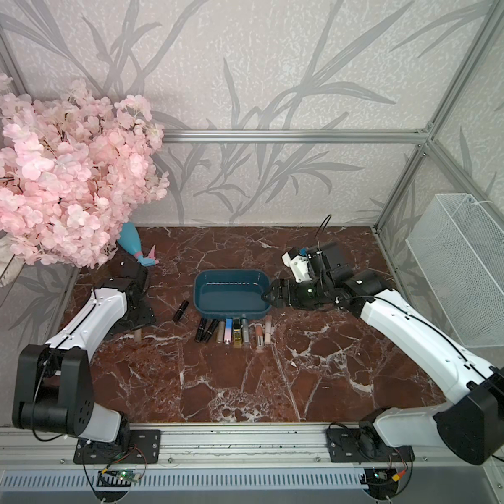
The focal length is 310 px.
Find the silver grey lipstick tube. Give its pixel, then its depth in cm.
(245, 325), 94.5 cm
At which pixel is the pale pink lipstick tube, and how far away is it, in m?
(268, 319), 0.966 m
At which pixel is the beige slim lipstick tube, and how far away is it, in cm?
(221, 324), 94.9 cm
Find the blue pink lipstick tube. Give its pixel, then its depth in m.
(228, 324), 0.943 m
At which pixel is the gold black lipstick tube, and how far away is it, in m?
(237, 321), 0.946 m
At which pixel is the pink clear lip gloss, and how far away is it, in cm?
(258, 328), 94.4 cm
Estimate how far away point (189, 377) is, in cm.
85.9
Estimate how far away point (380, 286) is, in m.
0.551
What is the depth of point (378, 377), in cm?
86.1
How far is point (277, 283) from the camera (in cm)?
70.6
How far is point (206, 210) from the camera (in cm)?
122.2
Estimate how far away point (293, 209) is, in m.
1.220
